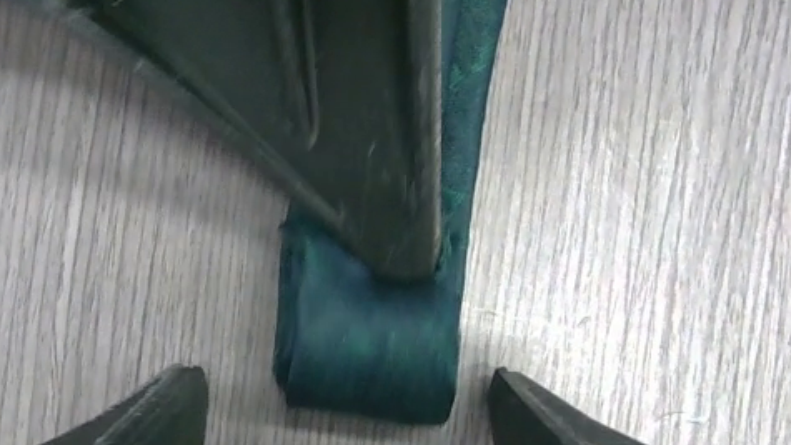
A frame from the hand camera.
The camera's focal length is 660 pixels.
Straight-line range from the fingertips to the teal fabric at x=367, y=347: 0.7 inches.
